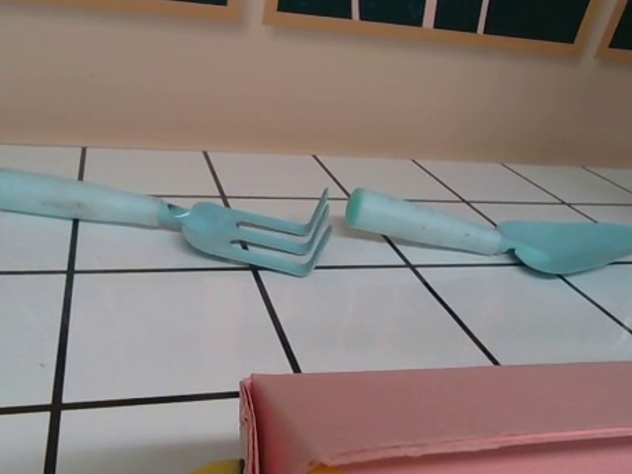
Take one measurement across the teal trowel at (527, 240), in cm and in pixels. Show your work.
Real size ≈ 18.4 cm
Edges: (345, 215), (629, 255)
Apparent size = √((629 − 345)² + (255 − 215)²) = 287 px
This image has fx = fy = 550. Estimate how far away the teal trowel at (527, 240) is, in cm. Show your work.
Depth = focal length × real size / apparent size = 550 × 18.4 / 287 = 35.3 cm
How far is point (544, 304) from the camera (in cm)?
31.6
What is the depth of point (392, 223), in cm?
34.1
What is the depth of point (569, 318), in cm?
30.6
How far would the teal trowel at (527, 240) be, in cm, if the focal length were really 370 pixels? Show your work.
Depth = focal length × real size / apparent size = 370 × 18.4 / 287 = 23.7 cm
